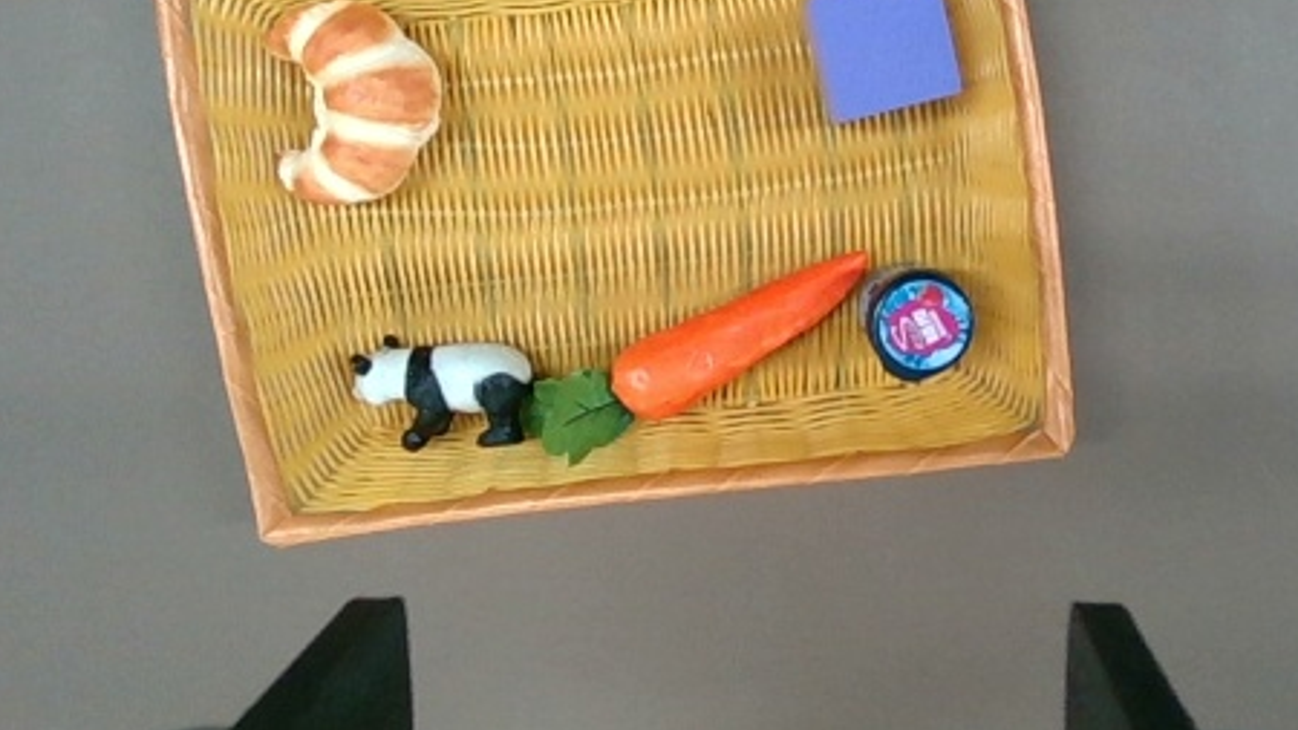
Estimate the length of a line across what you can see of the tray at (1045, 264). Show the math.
Physical span ~ 39.8 cm
Edge pixels: (200, 248), (1049, 152)
Span in pixels = sqrt((1049 - 200)**2 + (248 - 152)**2) = 854 px
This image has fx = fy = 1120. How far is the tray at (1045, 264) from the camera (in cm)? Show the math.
Depth = focal length * physical span / span in pixels = 1120 * 39.8 / 854 = 52.2 cm
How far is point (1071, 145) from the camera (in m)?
0.589
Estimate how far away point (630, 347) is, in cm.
56.1
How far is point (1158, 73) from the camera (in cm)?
58.7
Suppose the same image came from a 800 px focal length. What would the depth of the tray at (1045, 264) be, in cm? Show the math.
Depth = focal length * physical span / span in pixels = 800 * 39.8 / 854 = 37.3 cm
